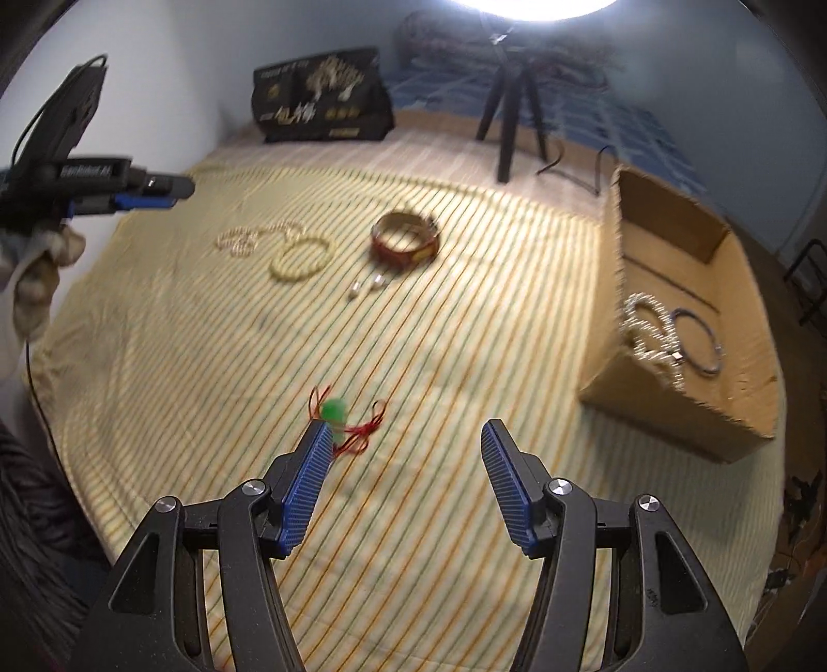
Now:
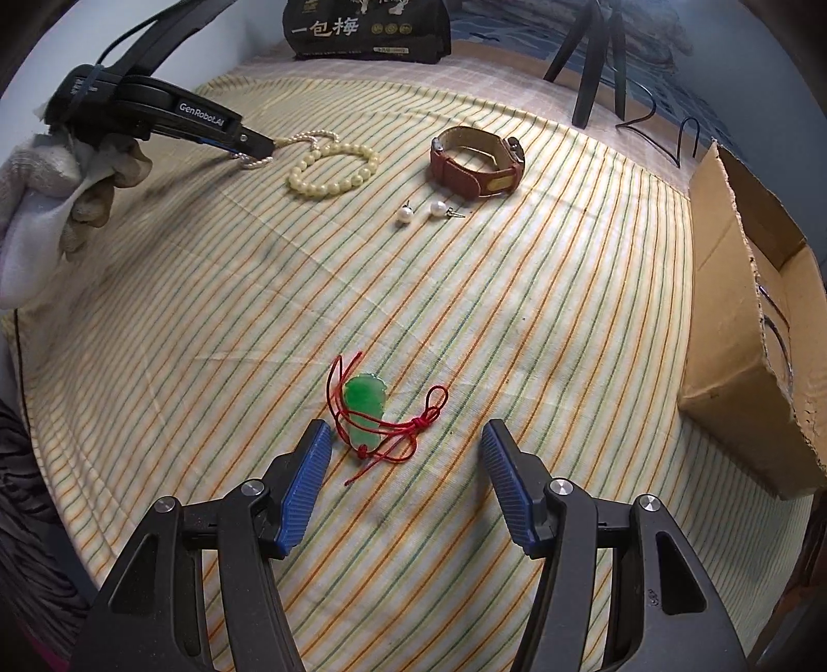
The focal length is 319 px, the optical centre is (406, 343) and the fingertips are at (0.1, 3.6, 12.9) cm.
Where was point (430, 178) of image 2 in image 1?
[372, 257]
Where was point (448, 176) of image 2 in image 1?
[383, 255]
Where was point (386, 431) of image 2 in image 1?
[349, 434]
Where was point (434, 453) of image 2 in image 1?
[381, 444]
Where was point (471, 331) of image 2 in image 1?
[401, 364]
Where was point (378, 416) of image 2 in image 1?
[343, 424]
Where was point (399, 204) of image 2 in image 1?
[351, 281]
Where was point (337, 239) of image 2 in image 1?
[309, 311]
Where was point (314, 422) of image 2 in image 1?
[313, 424]
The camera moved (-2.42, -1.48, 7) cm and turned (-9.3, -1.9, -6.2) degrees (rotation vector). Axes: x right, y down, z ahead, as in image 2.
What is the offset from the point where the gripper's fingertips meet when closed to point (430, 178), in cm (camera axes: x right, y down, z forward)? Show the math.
In image 1: (372, 257)
Lens distortion: too large to triangulate
Depth ~ 17.7 cm
Right of the camera ~ 1.5 cm
Down from the camera ~ -10.2 cm
From the fingertips = (right, down, depth) - fingertips = (1.5, -10.2, 17.7) - (0.1, 3.6, 12.9) = (1.4, -13.8, 4.8) cm
Would the fingertips close on that exact spot? no
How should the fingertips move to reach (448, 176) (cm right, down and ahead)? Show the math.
In image 1: (383, 255)
Lens distortion: too large to triangulate
Depth ~ 16.6 cm
Right of the camera ~ 2.4 cm
Down from the camera ~ -9.7 cm
From the fingertips = (right, down, depth) - fingertips = (2.4, -9.7, 16.6) - (0.1, 3.6, 12.9) = (2.3, -13.3, 3.7) cm
Would the fingertips close on that exact spot? no
